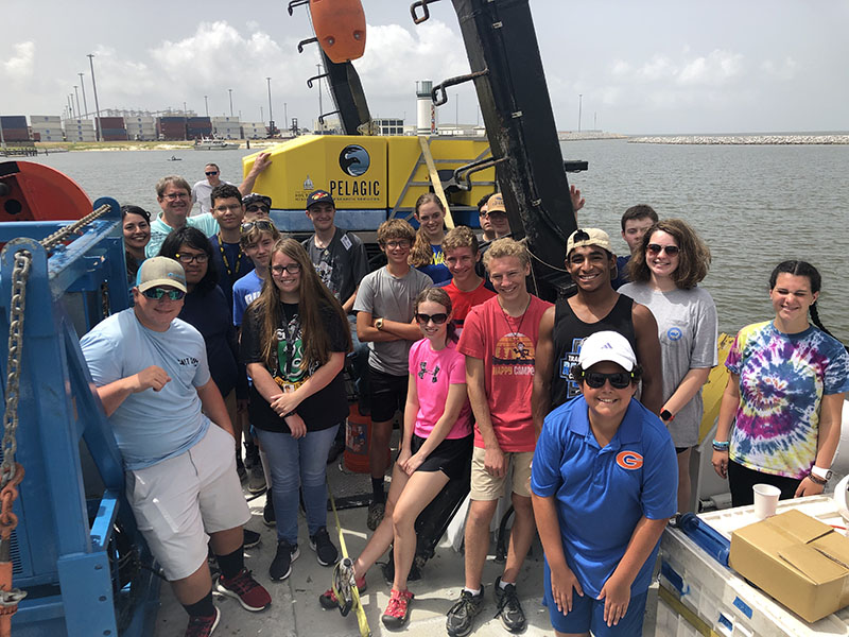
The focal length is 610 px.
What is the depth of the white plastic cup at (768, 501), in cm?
240.0
